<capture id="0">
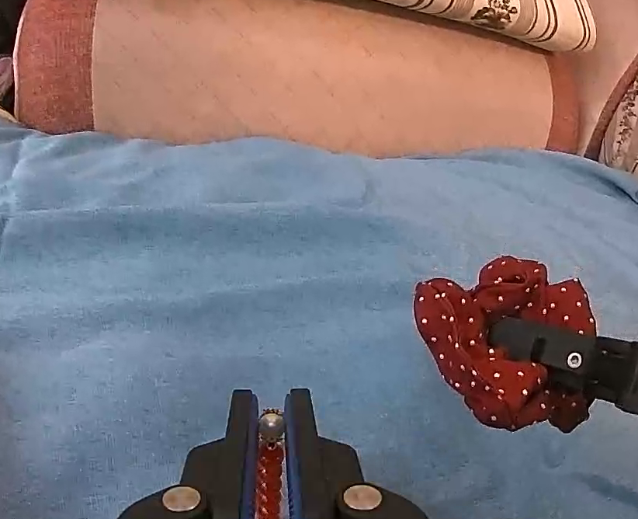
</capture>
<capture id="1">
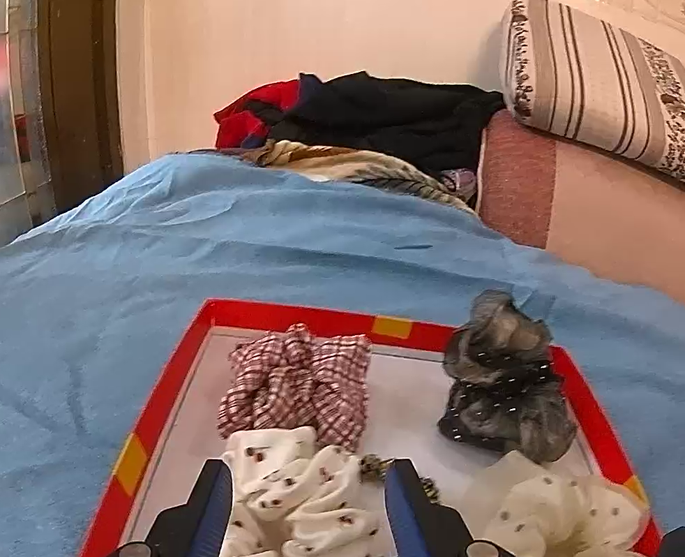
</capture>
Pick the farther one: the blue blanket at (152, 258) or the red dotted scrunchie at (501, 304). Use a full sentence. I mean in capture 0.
Looking at the blue blanket at (152, 258) and the red dotted scrunchie at (501, 304), the one further back is the blue blanket.

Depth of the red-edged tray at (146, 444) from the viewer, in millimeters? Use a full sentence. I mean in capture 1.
The distance between the lens and the red-edged tray at (146, 444) is 179 mm.

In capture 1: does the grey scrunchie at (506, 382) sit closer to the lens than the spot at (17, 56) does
Yes

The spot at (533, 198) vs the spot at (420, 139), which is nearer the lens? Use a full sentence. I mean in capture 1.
Between the spot at (533, 198) and the spot at (420, 139), the one more in the foreground is the spot at (533, 198).

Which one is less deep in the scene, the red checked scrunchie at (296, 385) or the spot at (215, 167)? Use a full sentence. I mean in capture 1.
Comparing how far the red checked scrunchie at (296, 385) and the spot at (215, 167) are from the camera, the nearer is the red checked scrunchie at (296, 385).

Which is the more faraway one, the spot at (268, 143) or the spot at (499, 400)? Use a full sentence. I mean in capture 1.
Between the spot at (499, 400) and the spot at (268, 143), the one that lies farther from the camera is the spot at (268, 143).

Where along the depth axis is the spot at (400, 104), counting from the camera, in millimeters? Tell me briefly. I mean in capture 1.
The depth of the spot at (400, 104) is 705 mm.

